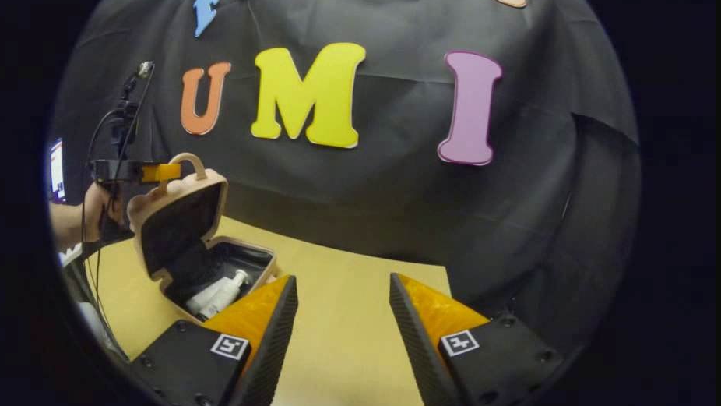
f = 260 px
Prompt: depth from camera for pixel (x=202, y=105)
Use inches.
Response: 28.0

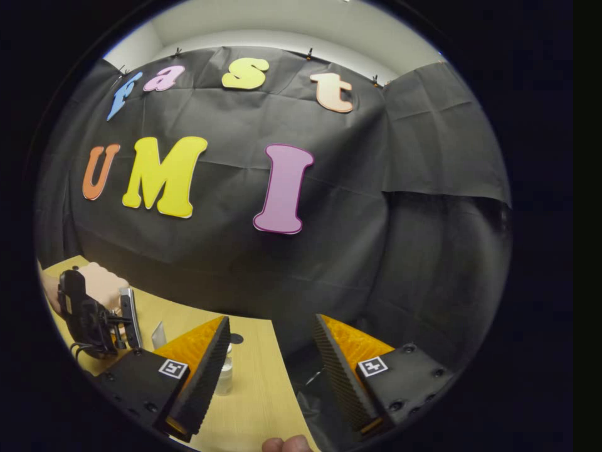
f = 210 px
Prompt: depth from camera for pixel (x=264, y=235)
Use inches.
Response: 26.1

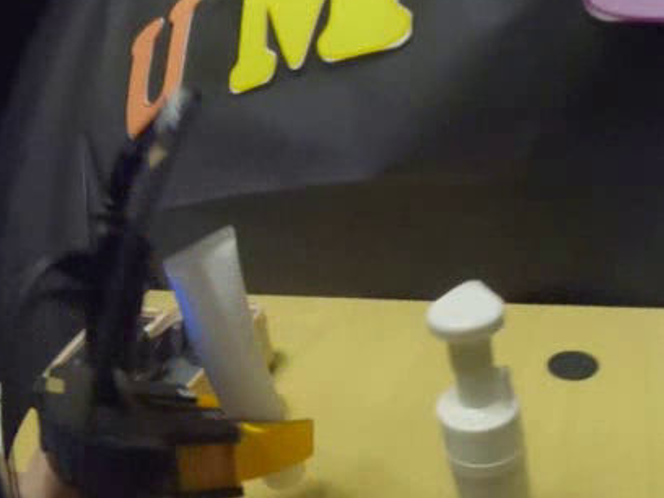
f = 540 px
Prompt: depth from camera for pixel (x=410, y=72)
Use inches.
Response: 25.2

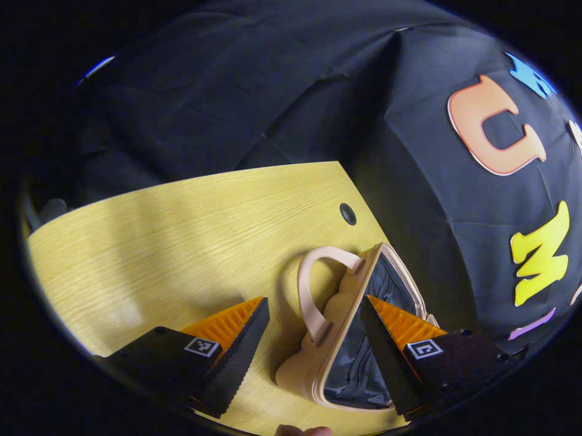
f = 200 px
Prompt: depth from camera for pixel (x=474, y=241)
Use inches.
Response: 12.0

